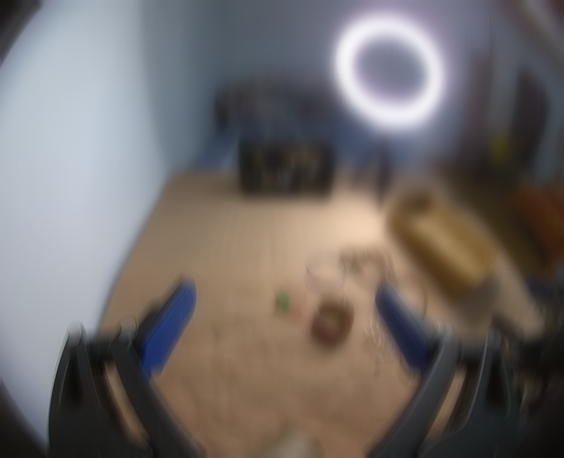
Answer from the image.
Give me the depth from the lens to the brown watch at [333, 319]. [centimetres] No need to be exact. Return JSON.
{"estimate_cm": 30}
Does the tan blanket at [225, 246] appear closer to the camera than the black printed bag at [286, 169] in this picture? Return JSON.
{"estimate": true}
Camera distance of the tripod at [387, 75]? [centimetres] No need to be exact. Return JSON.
{"estimate_cm": 36}
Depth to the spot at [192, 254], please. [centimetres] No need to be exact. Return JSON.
{"estimate_cm": 39}
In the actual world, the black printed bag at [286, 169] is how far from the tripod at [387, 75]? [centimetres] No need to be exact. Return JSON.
{"estimate_cm": 34}
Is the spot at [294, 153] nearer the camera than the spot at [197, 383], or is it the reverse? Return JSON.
{"estimate": "spot at [197, 383]"}
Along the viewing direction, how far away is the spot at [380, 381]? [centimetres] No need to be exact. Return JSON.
{"estimate_cm": 22}
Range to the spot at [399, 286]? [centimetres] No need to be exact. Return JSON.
{"estimate_cm": 33}
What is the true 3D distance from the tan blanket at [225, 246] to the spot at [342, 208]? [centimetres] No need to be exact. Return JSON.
{"estimate_cm": 29}
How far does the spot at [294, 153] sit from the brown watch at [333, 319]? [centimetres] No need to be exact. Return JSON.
{"estimate_cm": 36}
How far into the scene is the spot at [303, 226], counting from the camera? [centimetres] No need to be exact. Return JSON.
{"estimate_cm": 46}
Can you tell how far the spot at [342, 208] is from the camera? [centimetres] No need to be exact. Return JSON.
{"estimate_cm": 51}
